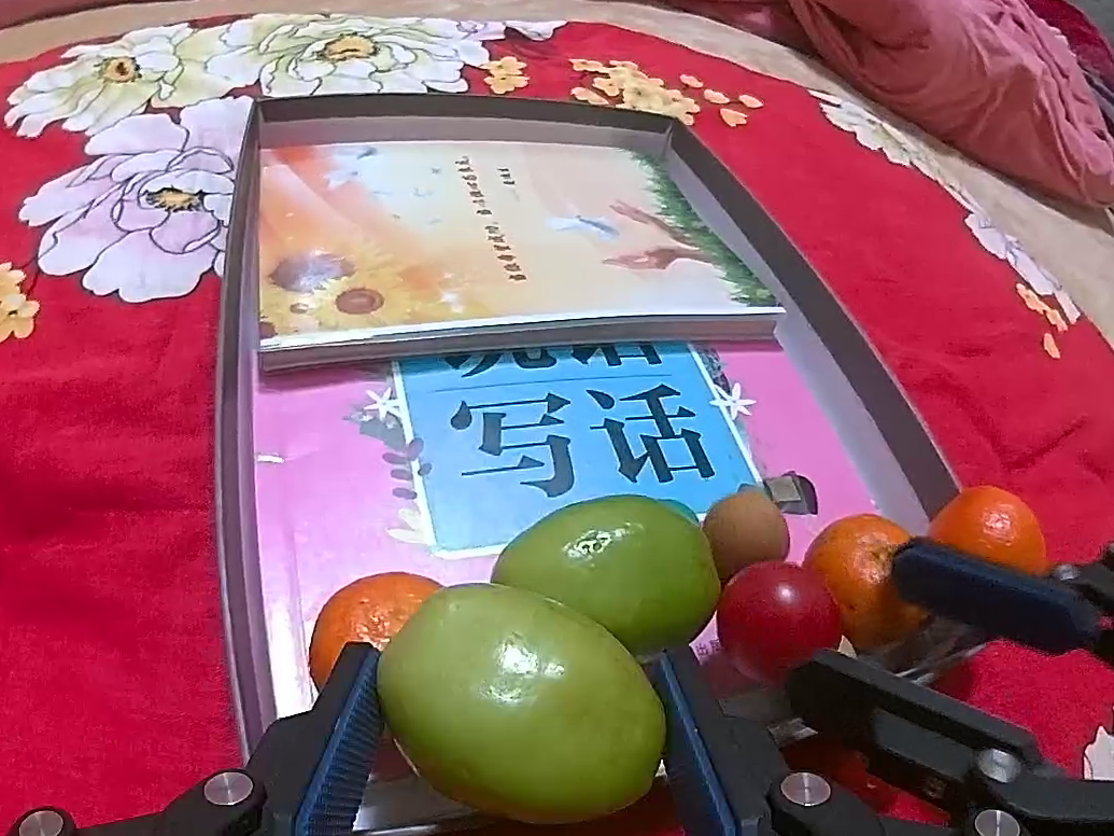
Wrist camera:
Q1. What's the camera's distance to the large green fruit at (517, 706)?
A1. Somewhere near 3.8 in.

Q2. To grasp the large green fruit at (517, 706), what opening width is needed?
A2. 1.9 in or so.

